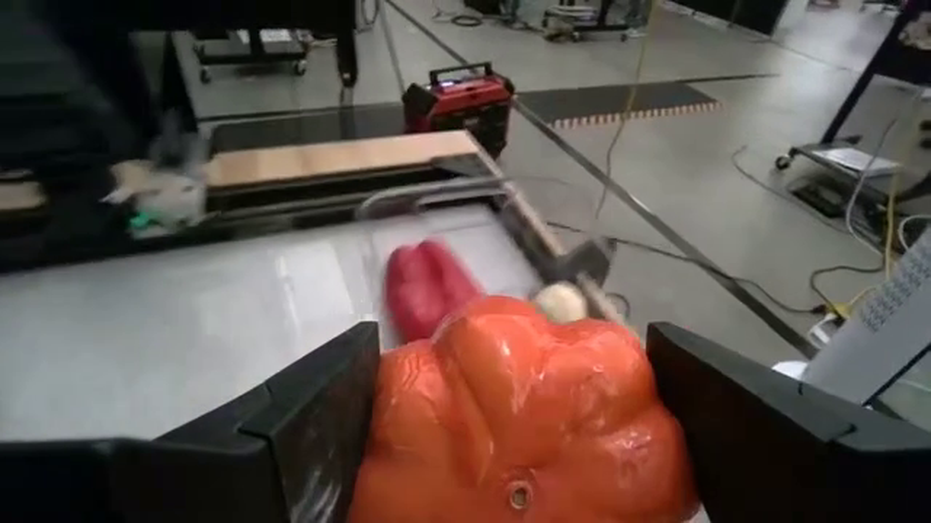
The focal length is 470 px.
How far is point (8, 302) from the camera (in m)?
0.360
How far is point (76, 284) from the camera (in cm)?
38.2
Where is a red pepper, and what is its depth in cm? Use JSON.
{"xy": [424, 284], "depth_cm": 28.7}
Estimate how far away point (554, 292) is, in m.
0.342
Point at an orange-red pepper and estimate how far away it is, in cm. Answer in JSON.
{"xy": [517, 392], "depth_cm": 8.7}
